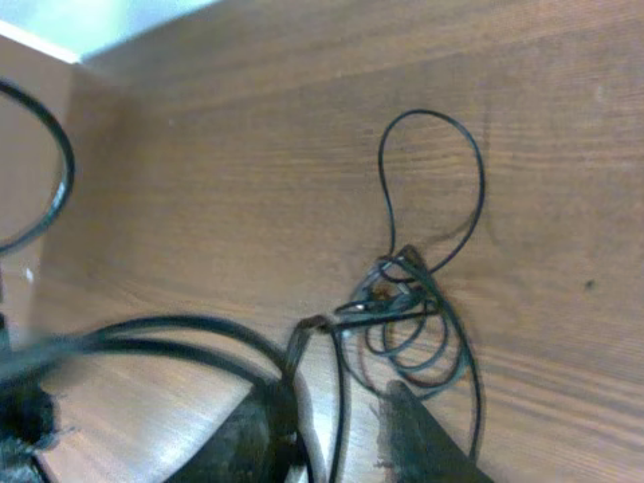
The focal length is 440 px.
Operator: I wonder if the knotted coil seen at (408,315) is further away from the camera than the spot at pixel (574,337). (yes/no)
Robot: yes
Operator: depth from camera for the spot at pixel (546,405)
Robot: ~28.4 cm
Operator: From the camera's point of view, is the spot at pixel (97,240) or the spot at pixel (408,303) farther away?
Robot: the spot at pixel (97,240)
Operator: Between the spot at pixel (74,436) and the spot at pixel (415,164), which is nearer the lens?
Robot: the spot at pixel (415,164)
